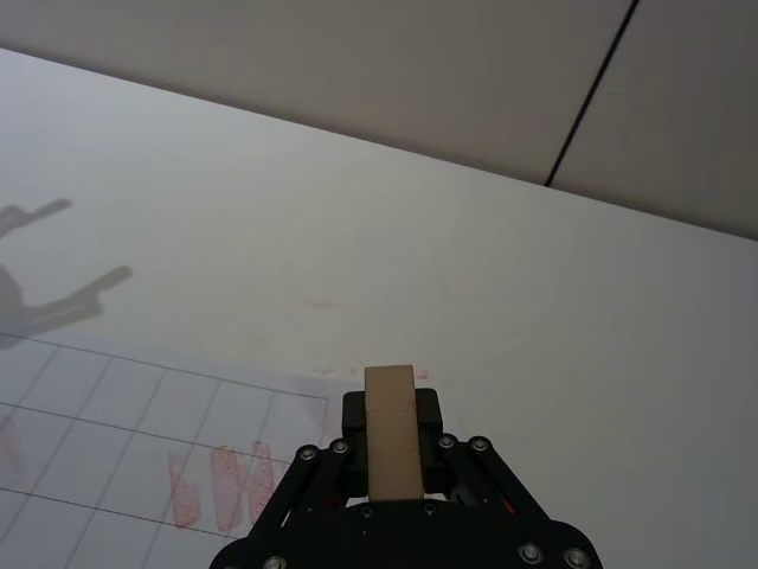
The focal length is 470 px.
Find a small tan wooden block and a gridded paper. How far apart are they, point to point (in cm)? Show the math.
Small tan wooden block: pixel (396, 479), depth ≈ 14.2 cm
Gridded paper: pixel (140, 465), depth ≈ 24.5 cm
Difference across the image ≈ 13.5 cm
Depth difference = 24.5 − 14.2 = 10.3 cm
Distance = √(difference across the image² + depth difference²) = √(13.5² + 10.3²) = 17.0 cm
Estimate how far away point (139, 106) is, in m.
0.40
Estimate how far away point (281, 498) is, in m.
0.12
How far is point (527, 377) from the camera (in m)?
0.29
